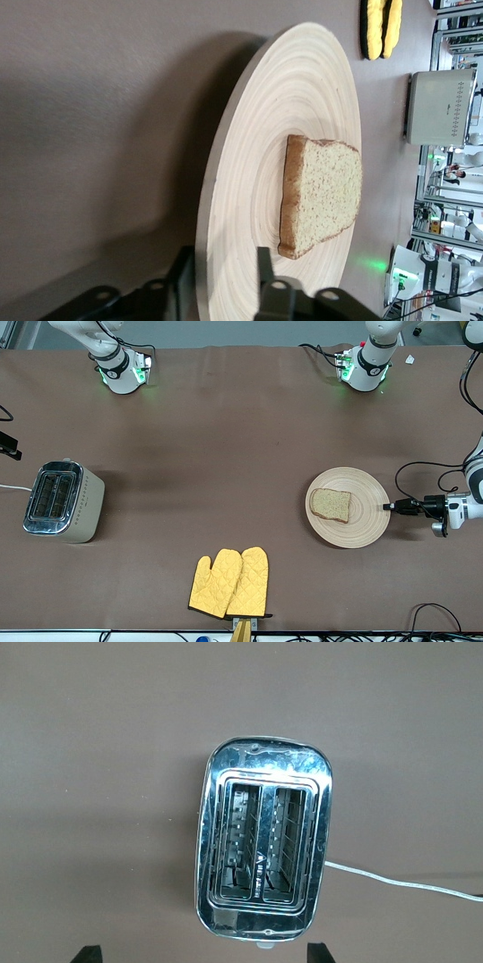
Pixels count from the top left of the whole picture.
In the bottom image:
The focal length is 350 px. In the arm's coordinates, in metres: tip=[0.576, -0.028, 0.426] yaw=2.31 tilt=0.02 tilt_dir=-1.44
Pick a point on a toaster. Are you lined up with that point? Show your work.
Toaster: at (263, 850)
Spot straight below the gripper: (220, 852)
Gap right in the image ≈ 0.052 m
Gap up in the image ≈ 0.000 m
Image right, in the arm's axes = (cos(yaw), sin(yaw)) = (cos(2.31), sin(2.31)) = (-0.674, 0.739)
Image up, in the arm's axes = (-sin(yaw), cos(yaw)) = (-0.739, -0.674)
Move = gap right * image right + gap up * image up = 0.052 * (-0.674, 0.739) + 0.000 * (-0.739, -0.674) = (-0.035, 0.038) m
New position = tip + move = (0.576, -0.028) + (-0.035, 0.038) = (0.541, 0.010) m
Distance to move = sqrt((-0.035)^2 + 0.038^2) = 0.052 m
Lined up (within 0.02 m)? 0.052 >= 0.02, so no
